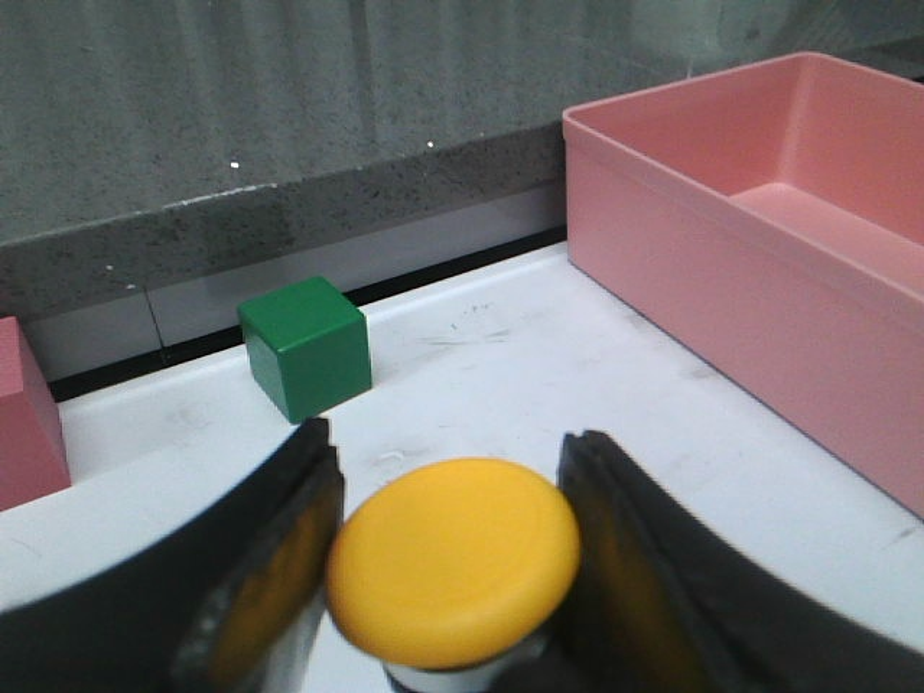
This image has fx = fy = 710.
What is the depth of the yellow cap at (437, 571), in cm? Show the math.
Actual size ~ 3.7 cm
Endpoints: (336, 622), (569, 506)
Apparent size = sqrt((569 - 336)**2 + (622 - 506)**2) = 260 px
Distance = focal length * actual size / apparent size = 710 * 3.7 / 260 = 10.1 cm
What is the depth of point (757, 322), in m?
0.35
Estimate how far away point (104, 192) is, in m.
0.36
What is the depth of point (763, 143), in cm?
54.0
